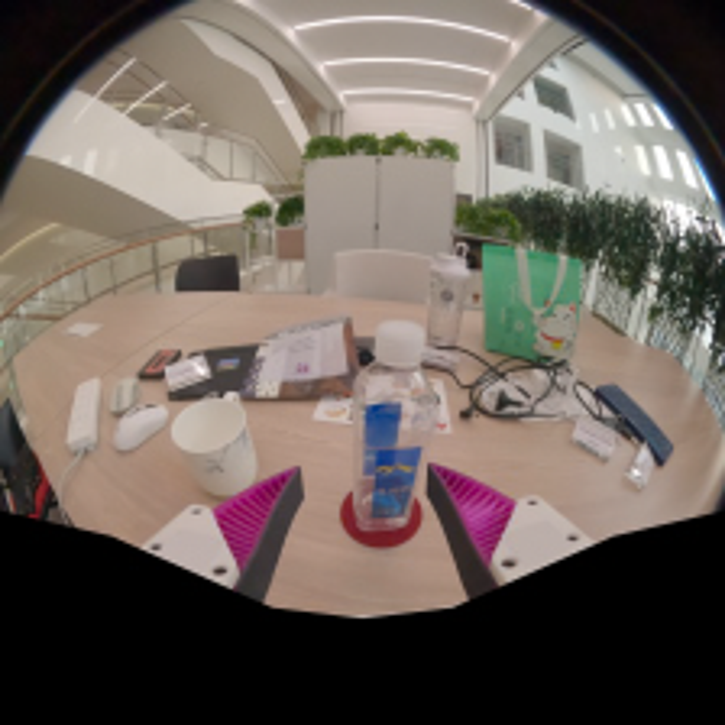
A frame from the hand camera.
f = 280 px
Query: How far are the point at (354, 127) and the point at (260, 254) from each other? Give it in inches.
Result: 203.0
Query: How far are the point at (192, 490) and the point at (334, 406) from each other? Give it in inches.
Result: 10.1
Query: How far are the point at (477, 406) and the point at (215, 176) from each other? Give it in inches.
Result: 202.2
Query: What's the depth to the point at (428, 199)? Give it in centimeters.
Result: 238.2
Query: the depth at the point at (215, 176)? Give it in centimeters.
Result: 345.8
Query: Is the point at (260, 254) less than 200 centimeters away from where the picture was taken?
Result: No.
